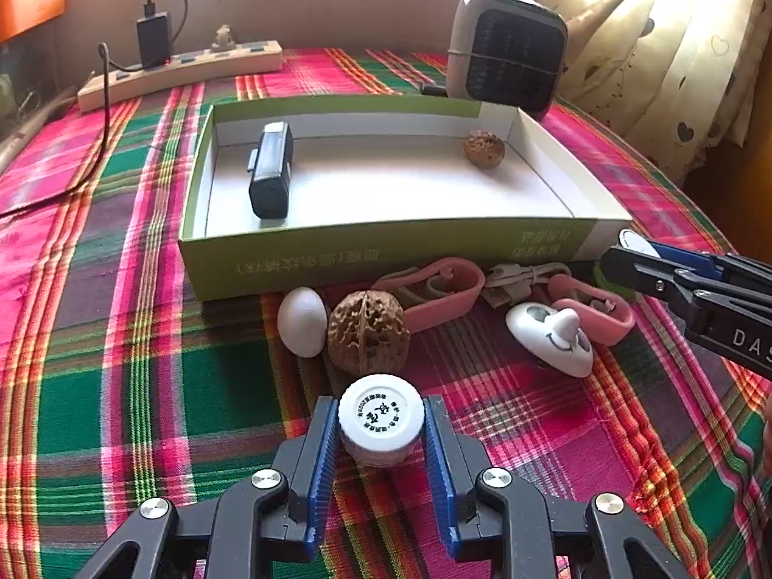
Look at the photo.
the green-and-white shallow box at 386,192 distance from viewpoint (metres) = 0.216
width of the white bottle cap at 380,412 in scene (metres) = 0.026
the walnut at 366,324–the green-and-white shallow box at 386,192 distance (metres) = 0.119
